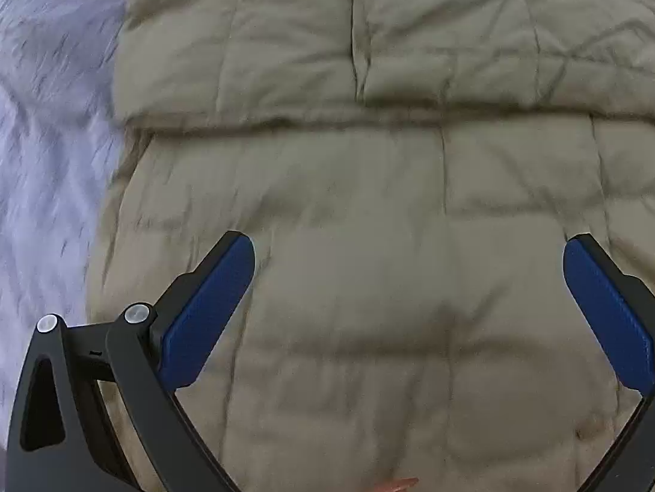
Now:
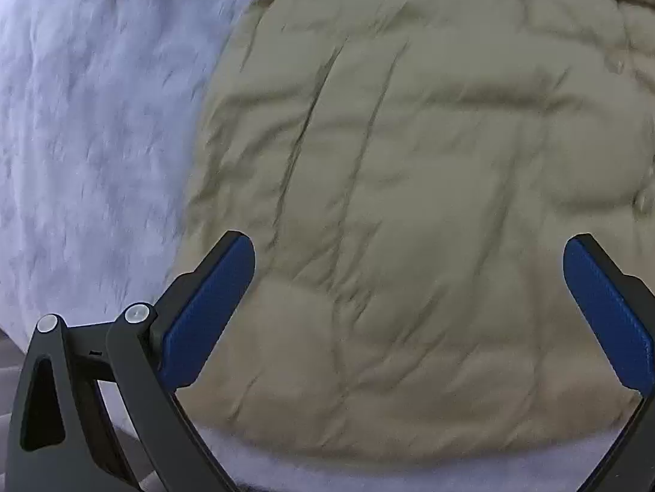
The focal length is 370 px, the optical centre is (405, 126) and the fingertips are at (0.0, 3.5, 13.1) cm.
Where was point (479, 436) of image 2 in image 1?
out of view
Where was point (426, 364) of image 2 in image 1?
out of view
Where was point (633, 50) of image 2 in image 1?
[611, 198]
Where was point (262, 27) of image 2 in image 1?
[122, 214]
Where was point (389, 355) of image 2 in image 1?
out of view
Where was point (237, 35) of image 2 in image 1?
[101, 222]
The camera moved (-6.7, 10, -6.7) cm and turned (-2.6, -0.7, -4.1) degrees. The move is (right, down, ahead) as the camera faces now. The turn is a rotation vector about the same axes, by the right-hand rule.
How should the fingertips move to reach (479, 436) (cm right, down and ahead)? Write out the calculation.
In image 1: out of view, so can't triangulate
Depth ≈ 13.9 cm
Right of the camera ≈ 3.8 cm
Down from the camera ≈ 16.1 cm
From the fingertips = (right, down, depth) - fingertips = (3.8, 16.1, 13.9) - (0.0, 3.5, 13.1) = (3.8, 12.6, 0.8) cm
Would closing now pinch that exact spot? no
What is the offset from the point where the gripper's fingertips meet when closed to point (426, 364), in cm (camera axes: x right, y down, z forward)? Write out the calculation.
In image 1: out of view, so can't triangulate
Depth ≈ 15.5 cm
Right of the camera ≈ 1.0 cm
Down from the camera ≈ 11.7 cm
From the fingertips = (right, down, depth) - fingertips = (1.0, 11.7, 15.5) - (0.0, 3.5, 13.1) = (1.0, 8.2, 2.4) cm
Would closing now pinch that exact spot? no
